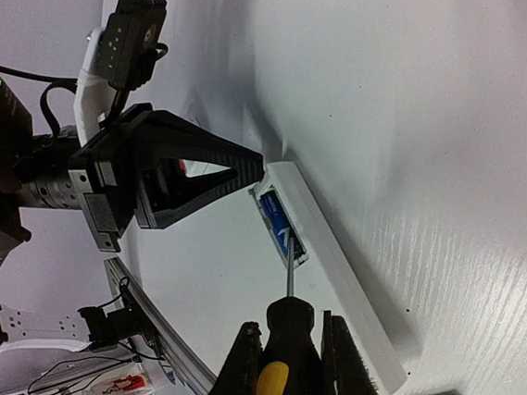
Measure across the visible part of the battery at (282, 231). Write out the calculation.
Real size ≈ 4.7 cm
Endpoints: (264, 194), (298, 264)
Apparent size = √((298 - 264)² + (264 - 194)²) = 78 px
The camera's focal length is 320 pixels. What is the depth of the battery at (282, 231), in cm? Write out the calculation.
Distance = focal length × real size / apparent size = 320 × 4.7 / 78 = 19.3 cm
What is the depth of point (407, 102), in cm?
13.9
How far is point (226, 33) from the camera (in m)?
0.23
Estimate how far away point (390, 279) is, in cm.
16.0
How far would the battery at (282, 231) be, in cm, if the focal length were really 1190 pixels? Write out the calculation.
Distance = focal length × real size / apparent size = 1190 × 4.7 / 78 = 71.7 cm
